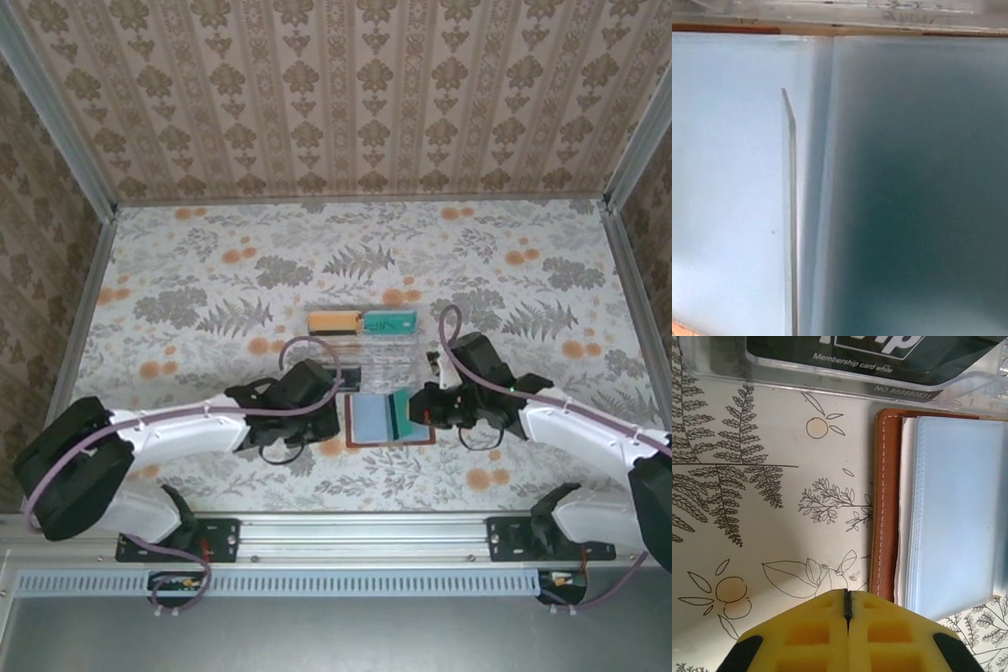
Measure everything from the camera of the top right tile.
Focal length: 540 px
**Question:** Tell me which of the spot at column 907, row 167 and the open card holder at column 717, row 213 is more distant from the lens.
**Answer:** The open card holder at column 717, row 213 lies farther out.

**Question:** In this picture, how far from the camera is the spot at column 839, row 39? [mm]
**Answer:** Its depth is about 129mm.

**Question:** Of the spot at column 985, row 66 and the spot at column 687, row 330, which is a longer way from the camera?
**Answer:** The spot at column 687, row 330 is further away.

**Question:** Answer this for the image: the spot at column 977, row 236 closer to the camera than the spot at column 825, row 300? True or false?
**Answer:** true

